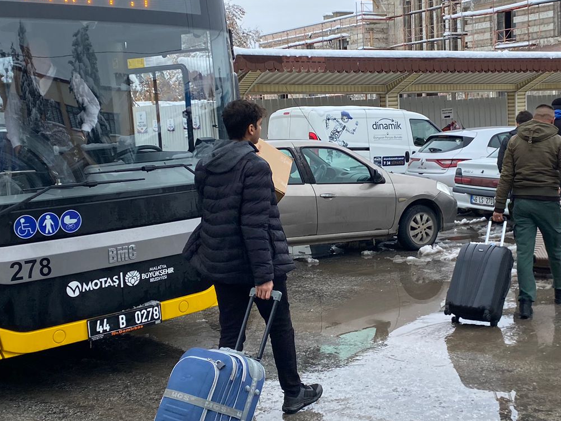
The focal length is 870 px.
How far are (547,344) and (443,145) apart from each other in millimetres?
7991

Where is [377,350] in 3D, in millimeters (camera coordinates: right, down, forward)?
(770, 1104, 6880)

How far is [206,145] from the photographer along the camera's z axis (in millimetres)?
6763

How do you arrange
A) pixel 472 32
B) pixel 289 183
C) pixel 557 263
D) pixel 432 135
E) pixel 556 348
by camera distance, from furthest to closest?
pixel 472 32 → pixel 432 135 → pixel 289 183 → pixel 557 263 → pixel 556 348

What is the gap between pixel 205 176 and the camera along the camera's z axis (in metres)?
5.06

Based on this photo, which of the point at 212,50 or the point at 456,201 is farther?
the point at 456,201

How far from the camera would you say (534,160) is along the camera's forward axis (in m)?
7.47

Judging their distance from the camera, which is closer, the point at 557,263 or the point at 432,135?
the point at 557,263

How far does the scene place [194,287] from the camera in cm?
657

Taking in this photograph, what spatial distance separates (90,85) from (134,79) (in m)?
0.35

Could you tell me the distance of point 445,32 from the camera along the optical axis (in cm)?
5163

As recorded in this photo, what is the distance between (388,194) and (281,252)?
6.15 meters

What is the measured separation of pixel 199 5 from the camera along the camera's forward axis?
264 inches

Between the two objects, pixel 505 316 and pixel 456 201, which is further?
pixel 456 201

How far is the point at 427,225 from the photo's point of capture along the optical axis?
11.6 meters

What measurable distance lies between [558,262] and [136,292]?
393 cm

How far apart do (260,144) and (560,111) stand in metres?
4.91

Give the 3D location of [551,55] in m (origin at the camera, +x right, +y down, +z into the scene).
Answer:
(7.61, -4.36, 23.86)

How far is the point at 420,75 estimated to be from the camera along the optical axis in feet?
70.8

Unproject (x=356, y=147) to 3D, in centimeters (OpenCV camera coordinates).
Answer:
(143, -118, 1618)

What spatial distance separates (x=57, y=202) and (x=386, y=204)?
597cm

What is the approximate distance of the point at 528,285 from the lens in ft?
25.0

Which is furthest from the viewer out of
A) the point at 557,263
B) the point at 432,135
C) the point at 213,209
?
the point at 432,135
